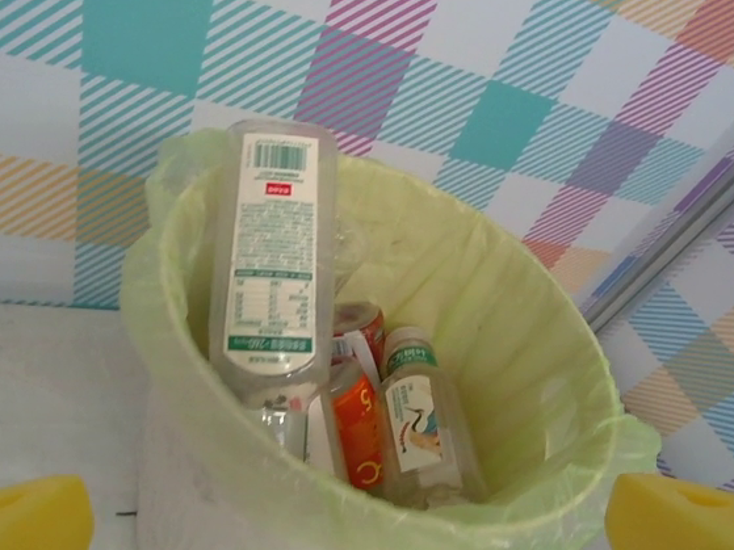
Does the plastic bottle at [271, 309] need to move down or up in the image so that it reaches the brown-and-orange-labelled bottle at [356, 403]?
down
Which lateral direction in the image, right or left, should the plastic bottle at [271, 309] be shifted to align with the gripper?
right
